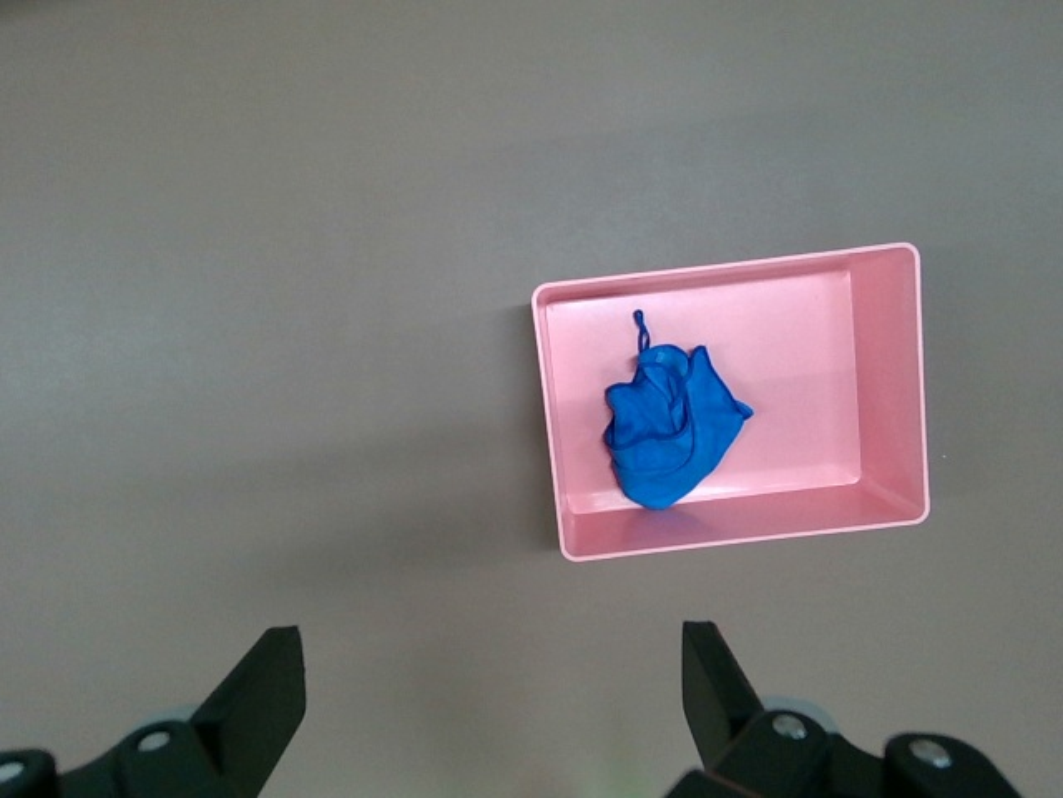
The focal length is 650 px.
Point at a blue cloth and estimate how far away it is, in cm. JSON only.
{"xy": [676, 423], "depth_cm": 61.0}
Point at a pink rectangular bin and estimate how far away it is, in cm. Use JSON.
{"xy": [814, 336], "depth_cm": 62.9}
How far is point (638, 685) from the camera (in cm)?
68.4
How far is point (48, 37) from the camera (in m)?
0.602
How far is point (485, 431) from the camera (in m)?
0.648
